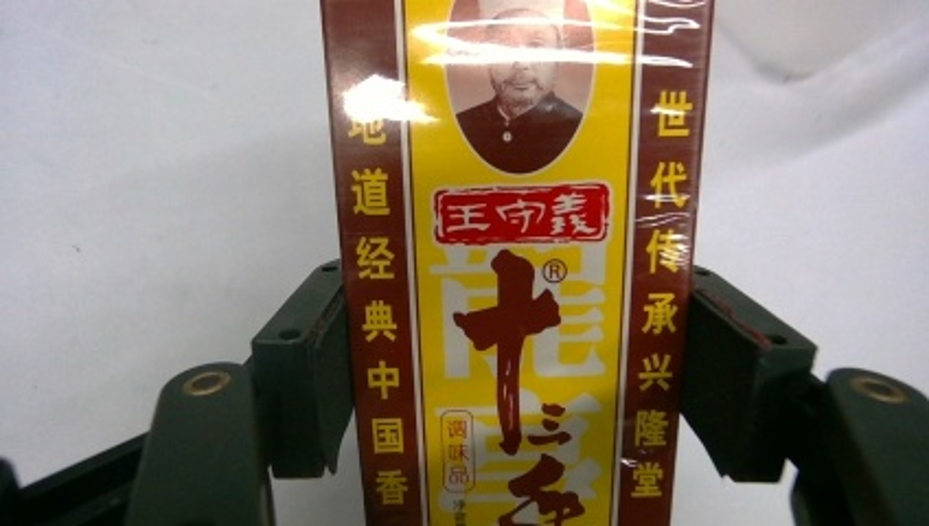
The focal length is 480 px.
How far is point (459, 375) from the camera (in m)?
0.082
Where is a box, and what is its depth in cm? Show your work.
Position in the image: (518, 106)
Edges: (342, 263), (689, 263)
Size in the image = 689 − 342 = 347 px
Actual size ≈ 5.6 cm
Distance = focal length × actual size ÷ size in the image = 480 × 5.6 ÷ 347 = 7.7 cm
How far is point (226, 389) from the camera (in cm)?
6.3
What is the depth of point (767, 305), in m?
0.168
